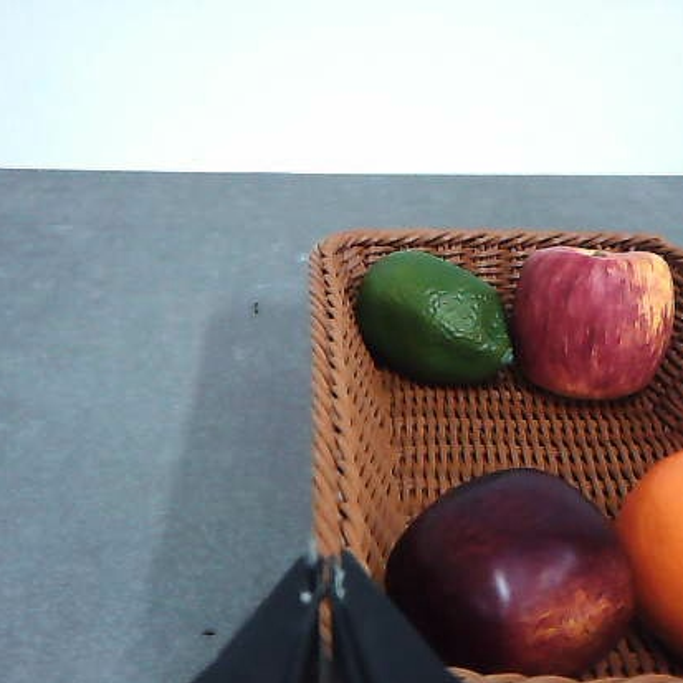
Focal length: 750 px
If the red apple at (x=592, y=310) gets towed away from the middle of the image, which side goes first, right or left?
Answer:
Right.
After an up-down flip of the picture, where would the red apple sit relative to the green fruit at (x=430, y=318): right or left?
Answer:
Right.
